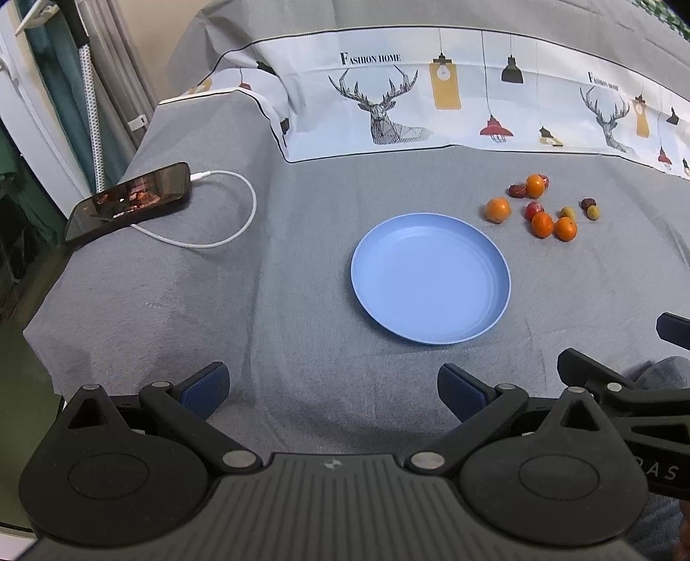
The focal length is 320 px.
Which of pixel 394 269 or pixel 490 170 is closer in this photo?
pixel 394 269

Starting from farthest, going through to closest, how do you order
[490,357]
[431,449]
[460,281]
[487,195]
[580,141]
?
[580,141]
[487,195]
[460,281]
[490,357]
[431,449]

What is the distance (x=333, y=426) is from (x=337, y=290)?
166mm

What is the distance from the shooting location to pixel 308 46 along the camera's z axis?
1.700ft

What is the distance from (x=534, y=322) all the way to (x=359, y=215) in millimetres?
291

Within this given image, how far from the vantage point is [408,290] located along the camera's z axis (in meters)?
0.379

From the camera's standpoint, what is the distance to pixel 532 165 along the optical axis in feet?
1.655

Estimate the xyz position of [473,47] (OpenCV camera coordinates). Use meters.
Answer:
(0.293, -0.513, 0.496)

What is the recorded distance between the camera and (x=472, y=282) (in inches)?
14.67

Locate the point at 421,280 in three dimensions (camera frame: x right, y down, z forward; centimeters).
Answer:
(10.5, -0.8, 38.3)

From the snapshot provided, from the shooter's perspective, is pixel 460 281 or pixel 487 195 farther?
pixel 487 195

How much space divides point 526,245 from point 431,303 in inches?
7.35

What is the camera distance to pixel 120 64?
22.69 inches

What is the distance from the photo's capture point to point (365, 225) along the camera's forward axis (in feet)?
1.518

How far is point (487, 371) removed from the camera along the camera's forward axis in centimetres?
31.5

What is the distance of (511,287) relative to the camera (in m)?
0.369

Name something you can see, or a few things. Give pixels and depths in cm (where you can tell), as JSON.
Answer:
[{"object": "white charging cable", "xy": [254, 203]}, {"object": "black phone", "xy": [129, 200], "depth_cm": 28.7}, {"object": "empty blue plate", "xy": [431, 278], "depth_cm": 38.2}, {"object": "printed deer-and-lamp cloth", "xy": [431, 95], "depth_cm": 57.2}]

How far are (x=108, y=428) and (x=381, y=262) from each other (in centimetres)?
37.0
